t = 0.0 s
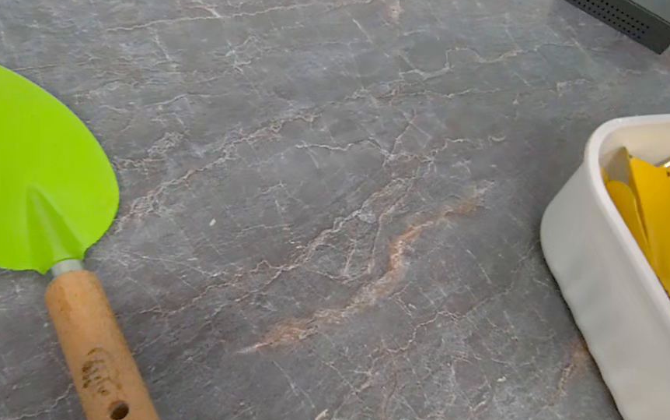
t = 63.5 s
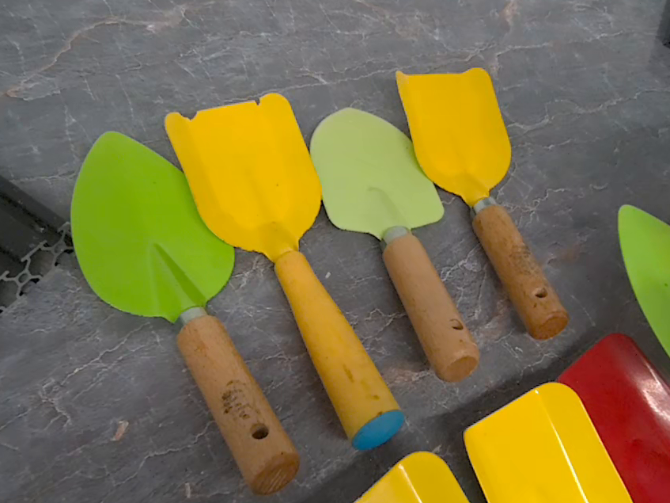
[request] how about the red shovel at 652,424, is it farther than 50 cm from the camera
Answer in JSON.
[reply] {"result": false}
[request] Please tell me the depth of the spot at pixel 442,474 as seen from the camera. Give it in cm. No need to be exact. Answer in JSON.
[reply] {"result_cm": 22}
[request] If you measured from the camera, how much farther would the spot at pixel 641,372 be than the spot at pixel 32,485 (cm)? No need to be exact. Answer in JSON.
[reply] {"result_cm": 4}
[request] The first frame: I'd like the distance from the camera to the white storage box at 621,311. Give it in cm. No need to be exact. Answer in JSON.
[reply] {"result_cm": 26}
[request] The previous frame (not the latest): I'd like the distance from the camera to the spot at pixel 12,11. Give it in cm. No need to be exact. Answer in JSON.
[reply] {"result_cm": 30}
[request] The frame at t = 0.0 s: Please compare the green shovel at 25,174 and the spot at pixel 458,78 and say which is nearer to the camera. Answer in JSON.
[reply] {"result": "green shovel at 25,174"}
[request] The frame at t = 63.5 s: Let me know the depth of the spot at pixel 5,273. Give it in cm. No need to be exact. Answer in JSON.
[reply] {"result_cm": 25}
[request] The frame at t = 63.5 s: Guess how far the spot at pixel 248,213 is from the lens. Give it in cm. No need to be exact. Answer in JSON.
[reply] {"result_cm": 30}
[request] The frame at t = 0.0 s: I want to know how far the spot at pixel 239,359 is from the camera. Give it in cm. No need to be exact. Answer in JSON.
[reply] {"result_cm": 23}
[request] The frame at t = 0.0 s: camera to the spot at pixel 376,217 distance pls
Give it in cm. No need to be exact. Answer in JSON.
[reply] {"result_cm": 30}
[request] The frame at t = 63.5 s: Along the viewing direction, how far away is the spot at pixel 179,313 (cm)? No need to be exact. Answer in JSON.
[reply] {"result_cm": 26}
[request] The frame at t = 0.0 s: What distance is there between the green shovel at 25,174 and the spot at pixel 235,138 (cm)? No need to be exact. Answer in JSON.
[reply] {"result_cm": 11}
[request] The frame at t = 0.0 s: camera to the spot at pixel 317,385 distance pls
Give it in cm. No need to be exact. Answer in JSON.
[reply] {"result_cm": 24}
